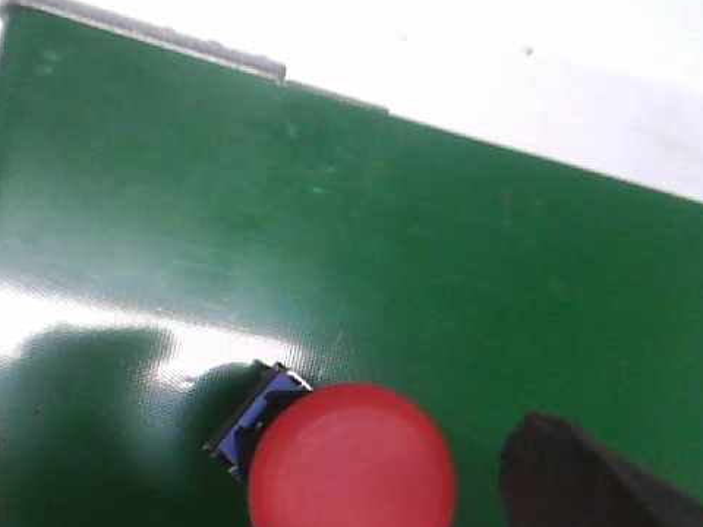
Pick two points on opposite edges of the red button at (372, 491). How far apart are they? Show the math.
Physical size ≈ 4.0 cm
Endpoints: (249, 491), (454, 491)
Apparent size = 454 - 249 = 205 px
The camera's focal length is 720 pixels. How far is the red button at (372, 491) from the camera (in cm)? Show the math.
Distance = focal length * physical size / apparent size = 720 * 4.0 / 205 = 14.0 cm
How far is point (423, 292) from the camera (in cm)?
21.0
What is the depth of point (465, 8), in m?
0.282
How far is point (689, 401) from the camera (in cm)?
22.3
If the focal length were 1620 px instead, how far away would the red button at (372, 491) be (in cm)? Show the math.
Distance = focal length * physical size / apparent size = 1620 * 4.0 / 205 = 31.6 cm
